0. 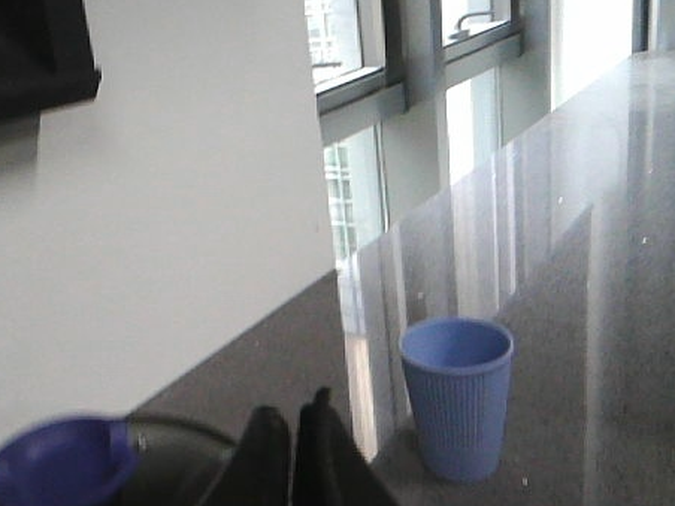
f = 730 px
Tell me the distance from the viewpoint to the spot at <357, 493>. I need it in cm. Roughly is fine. The camera is separated from the spot at <357, 493> by 8 cm.
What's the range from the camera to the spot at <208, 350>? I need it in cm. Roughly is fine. From where the picture was taken, the spot at <208, 350> is about 75 cm away.
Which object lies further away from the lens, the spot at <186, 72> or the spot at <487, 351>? Seen from the camera, of the spot at <186, 72> and the spot at <487, 351> the further one is the spot at <186, 72>.
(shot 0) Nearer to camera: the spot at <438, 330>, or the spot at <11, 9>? The nearer to the camera, of the spot at <438, 330> and the spot at <11, 9>, is the spot at <11, 9>.
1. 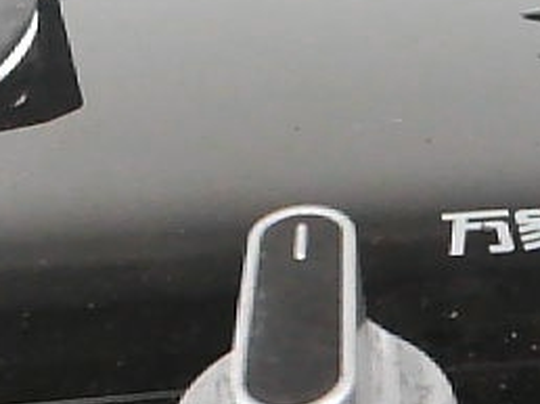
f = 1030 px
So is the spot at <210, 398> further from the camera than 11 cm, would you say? yes
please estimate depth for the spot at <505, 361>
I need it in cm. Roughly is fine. In camera coordinates, the spot at <505, 361> has a depth of 18 cm.
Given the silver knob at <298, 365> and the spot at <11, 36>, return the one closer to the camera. Between the silver knob at <298, 365> and the spot at <11, 36>, the one more in the foreground is the silver knob at <298, 365>.
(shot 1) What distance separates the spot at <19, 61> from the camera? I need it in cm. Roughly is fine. Measured from the camera, the spot at <19, 61> is 30 cm away.
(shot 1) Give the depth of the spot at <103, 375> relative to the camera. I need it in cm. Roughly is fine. The distance from the camera to the spot at <103, 375> is 19 cm.
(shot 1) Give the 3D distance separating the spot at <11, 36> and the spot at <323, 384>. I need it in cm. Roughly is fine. The spot at <323, 384> lies at a distance from the spot at <11, 36> of about 20 cm.
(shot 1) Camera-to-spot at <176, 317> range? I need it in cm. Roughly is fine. The camera's distance to the spot at <176, 317> comes out to 21 cm.
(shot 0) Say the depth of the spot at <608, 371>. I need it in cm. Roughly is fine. Looking through the camera, the spot at <608, 371> is about 69 cm away.
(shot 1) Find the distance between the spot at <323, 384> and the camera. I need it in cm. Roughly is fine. The spot at <323, 384> appears at a camera distance of 13 cm.
